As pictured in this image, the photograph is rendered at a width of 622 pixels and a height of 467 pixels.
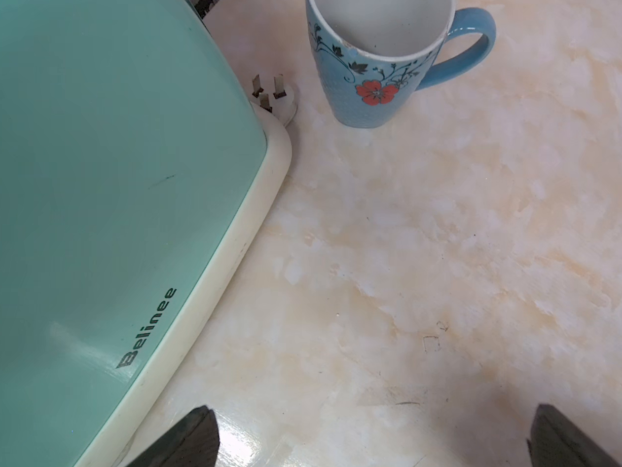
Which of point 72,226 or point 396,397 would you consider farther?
point 396,397

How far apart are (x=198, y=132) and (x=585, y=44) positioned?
35.7 cm

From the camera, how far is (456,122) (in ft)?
0.89

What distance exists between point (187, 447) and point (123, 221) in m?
0.09

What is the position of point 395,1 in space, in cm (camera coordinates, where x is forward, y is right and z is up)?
(20.9, 5.5, 13.9)

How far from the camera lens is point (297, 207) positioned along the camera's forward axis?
26.2 cm

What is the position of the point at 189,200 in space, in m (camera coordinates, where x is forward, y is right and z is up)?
(0.174, -0.057, 0.015)

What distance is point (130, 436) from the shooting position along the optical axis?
0.731 ft

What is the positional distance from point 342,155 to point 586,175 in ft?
0.72

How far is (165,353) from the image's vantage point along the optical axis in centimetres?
21.4

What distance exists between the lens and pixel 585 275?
0.24 meters

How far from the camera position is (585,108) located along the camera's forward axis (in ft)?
0.88

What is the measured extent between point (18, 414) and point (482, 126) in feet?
1.07

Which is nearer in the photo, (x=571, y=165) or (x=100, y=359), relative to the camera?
(x=100, y=359)

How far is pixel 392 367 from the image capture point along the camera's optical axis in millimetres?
239

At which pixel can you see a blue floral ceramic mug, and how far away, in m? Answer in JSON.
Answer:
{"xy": [373, 84], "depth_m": 0.186}

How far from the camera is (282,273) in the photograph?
0.25m

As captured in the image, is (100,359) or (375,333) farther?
(375,333)
